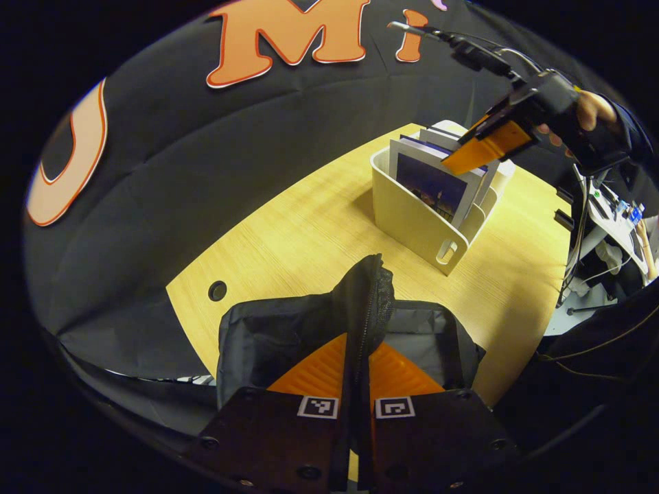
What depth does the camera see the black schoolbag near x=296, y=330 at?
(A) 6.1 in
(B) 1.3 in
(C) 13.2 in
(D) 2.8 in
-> C
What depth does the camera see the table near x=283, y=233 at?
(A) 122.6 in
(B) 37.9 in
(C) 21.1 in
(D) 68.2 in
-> C
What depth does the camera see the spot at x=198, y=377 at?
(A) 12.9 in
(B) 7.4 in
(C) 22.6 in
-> C
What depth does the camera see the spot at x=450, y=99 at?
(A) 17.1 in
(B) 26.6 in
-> B
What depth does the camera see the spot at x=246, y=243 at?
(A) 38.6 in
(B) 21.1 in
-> B
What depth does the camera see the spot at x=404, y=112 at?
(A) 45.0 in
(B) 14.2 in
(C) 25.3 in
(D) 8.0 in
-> C
